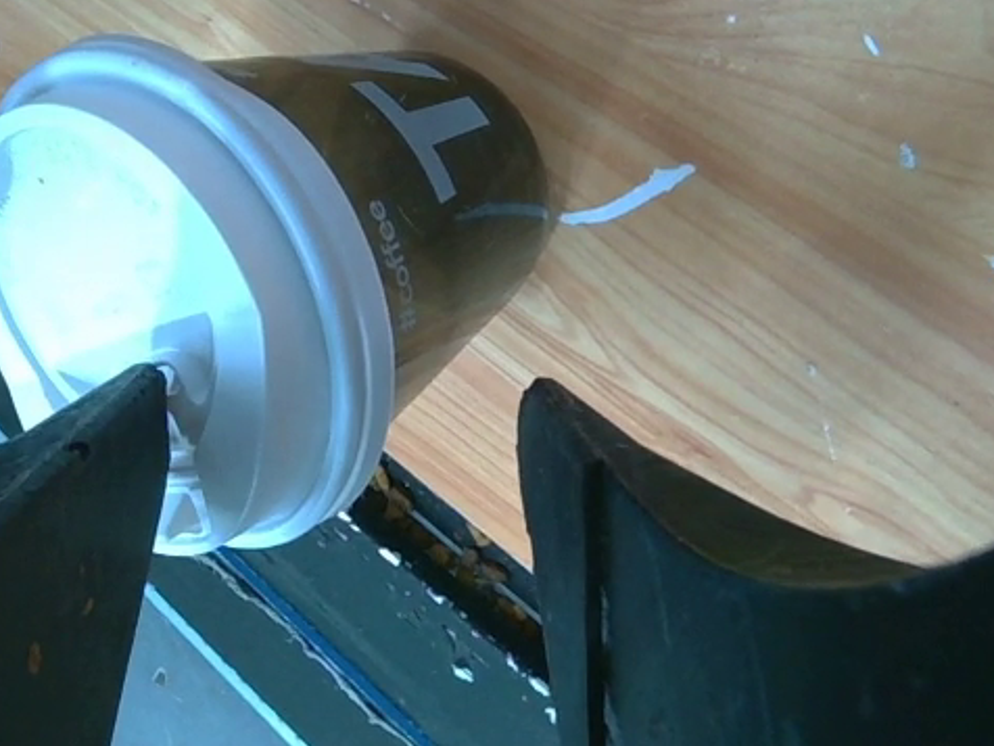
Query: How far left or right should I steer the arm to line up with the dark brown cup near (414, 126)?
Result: Looks like 12 mm to the right.
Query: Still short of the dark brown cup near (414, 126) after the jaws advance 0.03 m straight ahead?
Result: yes
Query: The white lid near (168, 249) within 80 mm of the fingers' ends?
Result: yes
